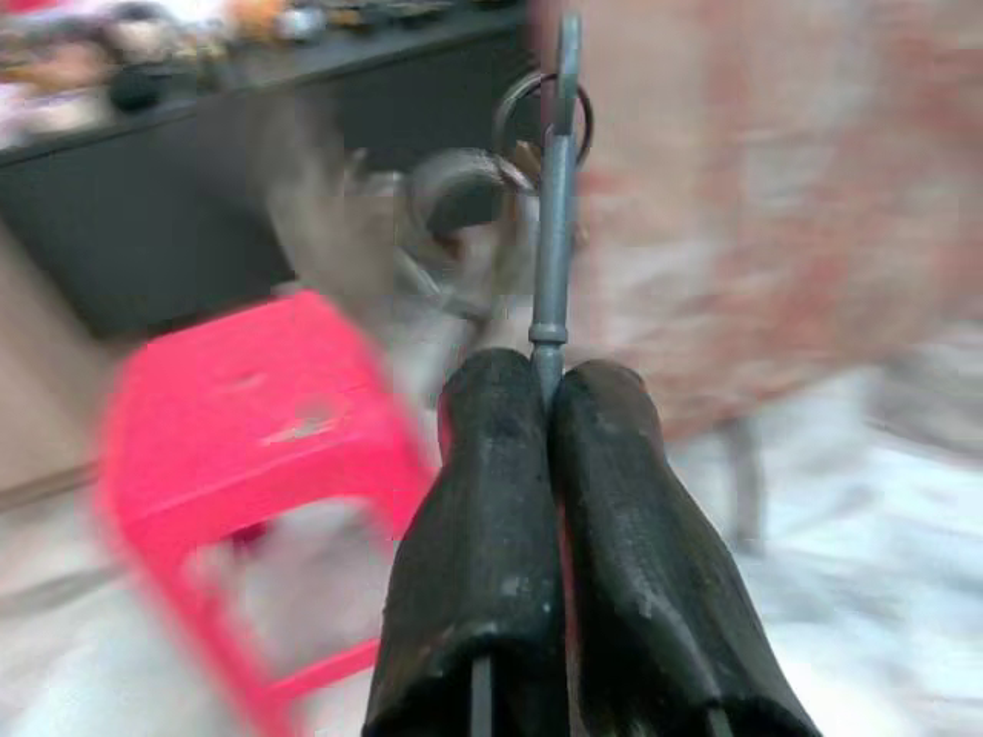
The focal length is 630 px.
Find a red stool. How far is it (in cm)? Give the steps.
Position in the image: (251, 415)
Endpoints: (154, 590), (397, 405)
Apparent size = √((397 - 154)² + (590 - 405)²) = 305 px
Physical size ≈ 29.7 cm
Distance from the camera = focal length × physical size / apparent size = 630 × 29.7 / 305 = 61.3 cm
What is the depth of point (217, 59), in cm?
110.5
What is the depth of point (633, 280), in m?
0.623
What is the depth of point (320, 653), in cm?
88.6
